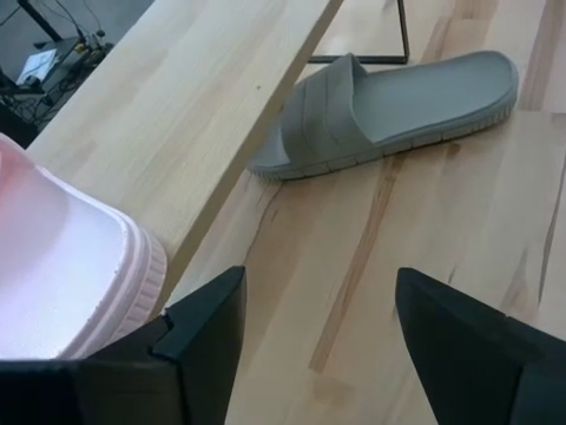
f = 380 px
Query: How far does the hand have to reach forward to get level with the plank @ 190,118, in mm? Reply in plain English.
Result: About 148 millimeters.
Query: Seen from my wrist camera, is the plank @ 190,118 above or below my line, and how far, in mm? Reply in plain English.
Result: Just 31 millimeters up.
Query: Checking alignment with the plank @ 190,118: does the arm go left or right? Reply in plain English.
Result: Left, no doubt.
